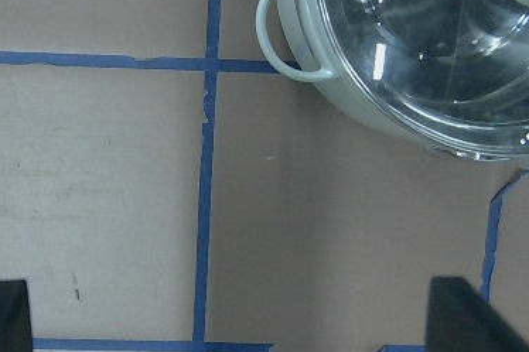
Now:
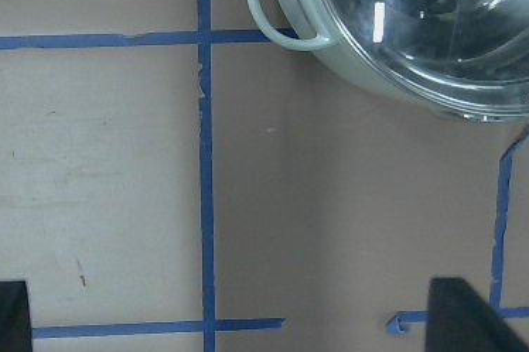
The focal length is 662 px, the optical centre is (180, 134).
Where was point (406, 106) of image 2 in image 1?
[402, 144]
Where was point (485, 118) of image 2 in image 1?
[478, 156]
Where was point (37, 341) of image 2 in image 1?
[32, 347]
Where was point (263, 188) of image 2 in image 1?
[259, 215]
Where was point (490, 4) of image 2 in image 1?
[486, 51]
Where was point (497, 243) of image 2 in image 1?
[483, 283]
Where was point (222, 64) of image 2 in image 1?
[227, 91]
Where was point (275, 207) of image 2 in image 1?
[269, 233]
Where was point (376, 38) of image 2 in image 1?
[377, 75]
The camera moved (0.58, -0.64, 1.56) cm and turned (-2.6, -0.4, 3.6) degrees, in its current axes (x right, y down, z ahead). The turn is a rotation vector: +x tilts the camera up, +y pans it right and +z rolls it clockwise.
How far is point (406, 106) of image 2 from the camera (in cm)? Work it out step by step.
In image 1: (402, 144)
Lens distortion: small
With the camera's turn undone = (402, 144) rotated by (2.6, 0.4, -3.6) degrees = (407, 100)
Disparity in y = 100 - 106 = -6 px, too small to triangulate
Estimated depth ≈ 51.4 cm
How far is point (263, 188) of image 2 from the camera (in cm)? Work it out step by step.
In image 1: (259, 215)
Lens distortion: small
With the camera's turn undone = (259, 215) rotated by (2.6, 0.4, -3.6) degrees = (267, 179)
Disparity in y = 179 - 188 = -9 px, too small to triangulate
Estimated depth ≈ 52.4 cm
